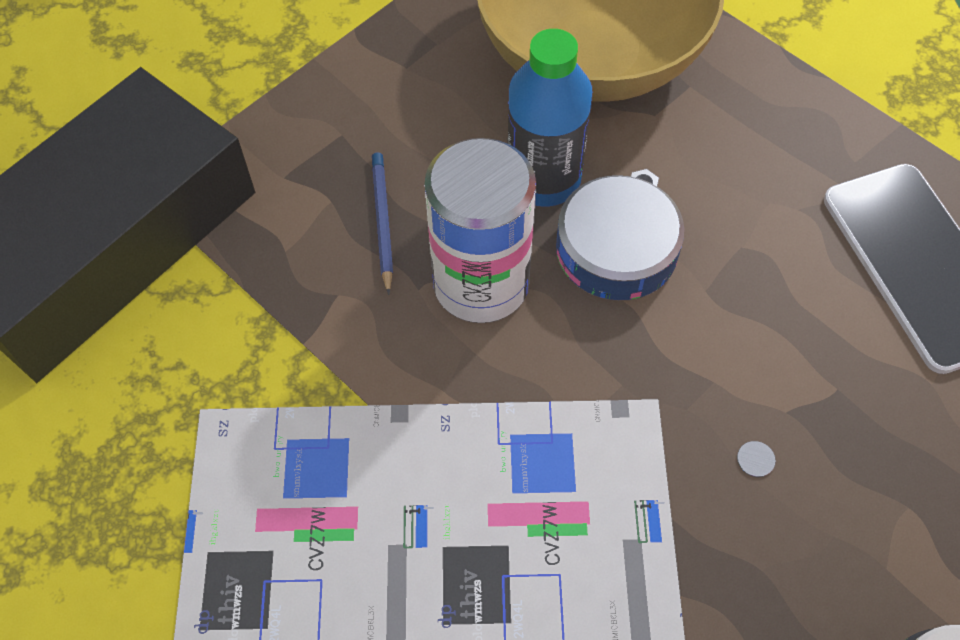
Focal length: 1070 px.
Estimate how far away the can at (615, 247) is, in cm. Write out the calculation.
Physical size ~ 8.8 cm
Edge pixels: (603, 298), (634, 177)
Apparent size = sqrt((634 - 603)**2 + (298 - 177)**2) = 125 px
Depth = focal length * physical size / apparent size = 1070 * 8.8 / 125 = 75.3 cm
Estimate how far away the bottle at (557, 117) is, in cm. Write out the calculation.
Physical size ~ 5.2 cm
Edge pixels: (508, 115), (588, 119)
Apparent size = sqrt((588 - 508)**2 + (119 - 115)**2) = 80 px
Depth = focal length * physical size / apparent size = 1070 * 5.2 / 80 = 69.5 cm
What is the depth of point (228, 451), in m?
0.681
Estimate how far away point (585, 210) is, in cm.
72.7
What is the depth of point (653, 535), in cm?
65.3
